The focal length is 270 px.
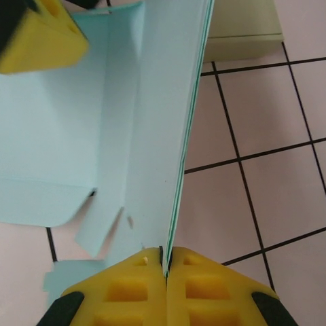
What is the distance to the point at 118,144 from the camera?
7.92 inches

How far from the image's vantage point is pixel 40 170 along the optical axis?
0.229 metres

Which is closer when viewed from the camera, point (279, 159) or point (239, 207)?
point (239, 207)

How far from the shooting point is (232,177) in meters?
0.285

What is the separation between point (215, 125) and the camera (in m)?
0.289

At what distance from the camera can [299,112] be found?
1.046 ft

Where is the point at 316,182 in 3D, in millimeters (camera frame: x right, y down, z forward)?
(178, 22, 310)

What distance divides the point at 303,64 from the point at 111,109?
25.9 cm

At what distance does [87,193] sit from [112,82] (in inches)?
3.76

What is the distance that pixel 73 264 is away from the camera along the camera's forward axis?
23.4 centimetres

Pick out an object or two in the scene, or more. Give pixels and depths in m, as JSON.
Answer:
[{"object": "paper box", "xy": [32, 136], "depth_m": 0.225}]

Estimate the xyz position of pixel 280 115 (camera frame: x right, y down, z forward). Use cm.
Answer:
(13.6, -5.5, 31.1)

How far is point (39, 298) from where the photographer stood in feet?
0.735

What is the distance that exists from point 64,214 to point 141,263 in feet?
0.547

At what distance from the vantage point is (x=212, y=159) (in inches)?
11.13

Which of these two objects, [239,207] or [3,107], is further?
[239,207]

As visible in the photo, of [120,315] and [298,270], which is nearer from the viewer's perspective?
[120,315]

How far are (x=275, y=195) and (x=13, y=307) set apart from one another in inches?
10.75
